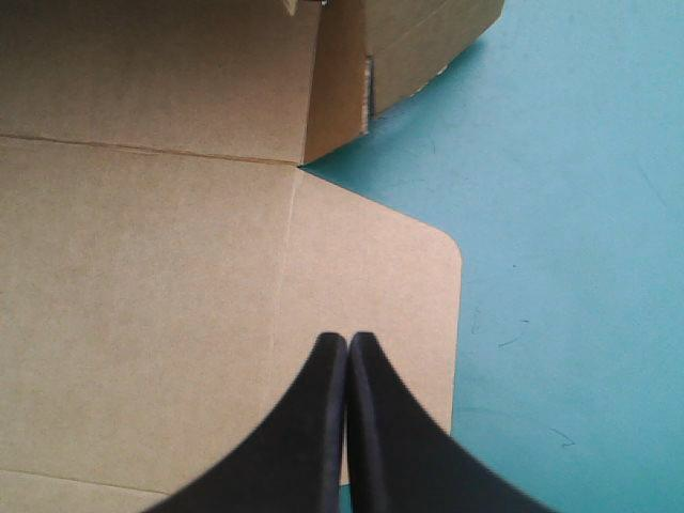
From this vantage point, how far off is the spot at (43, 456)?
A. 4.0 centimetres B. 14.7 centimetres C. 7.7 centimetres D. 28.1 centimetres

D. 28.1 centimetres

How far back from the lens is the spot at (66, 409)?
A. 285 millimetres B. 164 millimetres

A. 285 millimetres

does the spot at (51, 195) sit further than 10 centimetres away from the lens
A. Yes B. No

A. Yes

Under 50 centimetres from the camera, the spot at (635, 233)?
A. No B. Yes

B. Yes

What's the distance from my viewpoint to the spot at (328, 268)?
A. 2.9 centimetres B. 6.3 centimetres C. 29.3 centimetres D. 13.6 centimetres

C. 29.3 centimetres

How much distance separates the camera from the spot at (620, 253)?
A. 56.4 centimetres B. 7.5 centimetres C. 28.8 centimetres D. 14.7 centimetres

C. 28.8 centimetres

